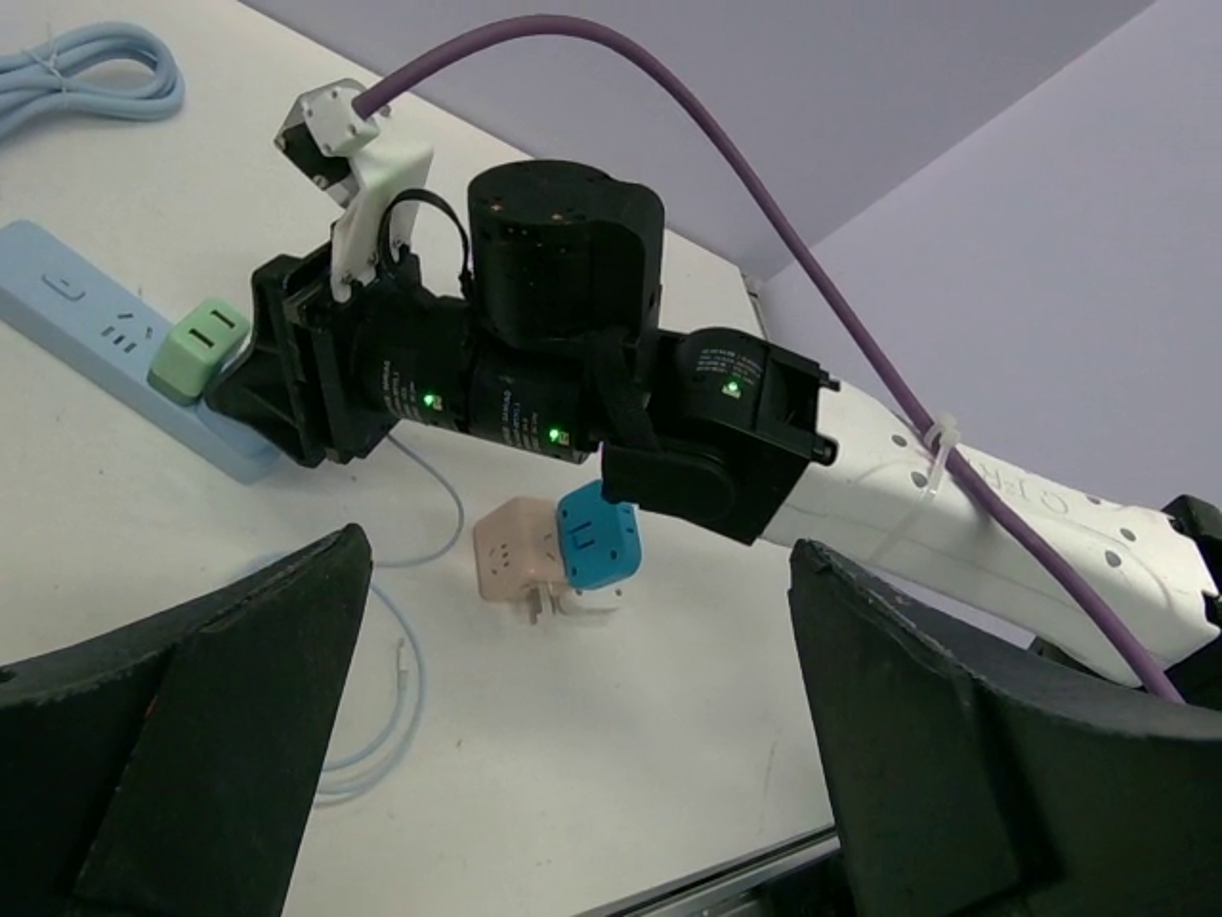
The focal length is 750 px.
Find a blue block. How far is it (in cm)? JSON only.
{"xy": [600, 543], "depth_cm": 47.4}
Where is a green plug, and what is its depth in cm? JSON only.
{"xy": [205, 339], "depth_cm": 37.3}
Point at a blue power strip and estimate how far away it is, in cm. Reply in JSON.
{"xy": [58, 297], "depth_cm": 37.6}
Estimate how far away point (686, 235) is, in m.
0.972
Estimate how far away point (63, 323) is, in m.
0.373
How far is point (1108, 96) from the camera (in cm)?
80.4
